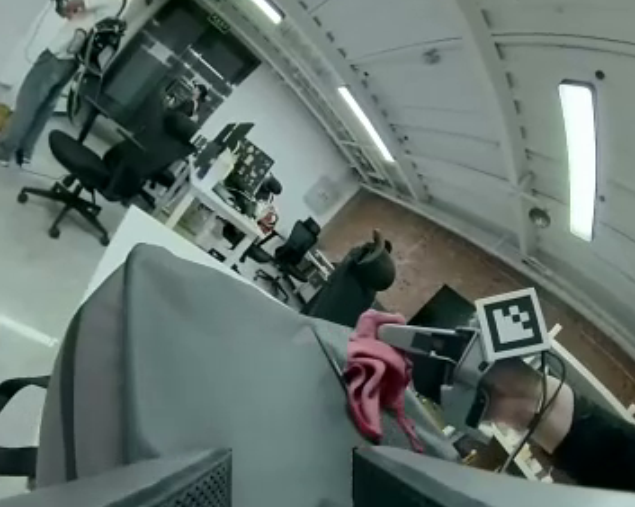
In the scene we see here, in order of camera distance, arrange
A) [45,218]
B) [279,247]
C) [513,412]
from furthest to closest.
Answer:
[279,247] > [45,218] > [513,412]

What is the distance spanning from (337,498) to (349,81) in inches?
161.63

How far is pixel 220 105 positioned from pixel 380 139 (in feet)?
9.182

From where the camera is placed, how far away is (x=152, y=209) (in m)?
2.751

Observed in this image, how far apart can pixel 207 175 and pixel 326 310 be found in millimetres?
1270

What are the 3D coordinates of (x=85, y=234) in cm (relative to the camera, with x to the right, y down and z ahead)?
(-159.1, -21.1, 155.0)

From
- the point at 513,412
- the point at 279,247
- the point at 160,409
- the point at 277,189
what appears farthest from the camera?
the point at 279,247

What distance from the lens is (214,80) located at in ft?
14.099

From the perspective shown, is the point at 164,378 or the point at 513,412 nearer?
the point at 164,378

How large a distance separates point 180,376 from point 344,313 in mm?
967

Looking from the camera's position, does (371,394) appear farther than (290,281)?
No

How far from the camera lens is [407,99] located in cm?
313.1

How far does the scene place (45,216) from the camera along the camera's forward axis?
1.340 meters

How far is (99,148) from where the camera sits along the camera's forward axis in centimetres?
292.5

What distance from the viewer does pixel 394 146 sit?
4.064 m

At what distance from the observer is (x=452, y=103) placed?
2.579 m

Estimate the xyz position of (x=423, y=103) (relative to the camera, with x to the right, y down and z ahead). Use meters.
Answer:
(1.187, -1.720, 2.948)

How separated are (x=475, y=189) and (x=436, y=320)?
183.1cm

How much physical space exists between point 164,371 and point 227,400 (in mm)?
45

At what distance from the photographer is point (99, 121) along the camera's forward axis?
3261 mm

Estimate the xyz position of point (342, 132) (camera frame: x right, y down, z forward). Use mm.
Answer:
(476, -2255, 5055)

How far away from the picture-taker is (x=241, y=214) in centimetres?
196.2

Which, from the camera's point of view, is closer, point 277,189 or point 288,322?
point 288,322
